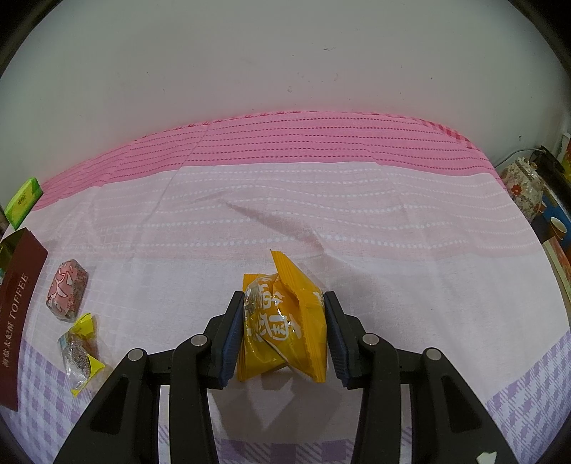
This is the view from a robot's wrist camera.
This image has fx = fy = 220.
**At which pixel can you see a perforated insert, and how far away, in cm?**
not found

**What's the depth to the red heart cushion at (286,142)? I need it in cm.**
not in this picture

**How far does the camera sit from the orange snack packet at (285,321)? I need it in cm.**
8.4 centimetres

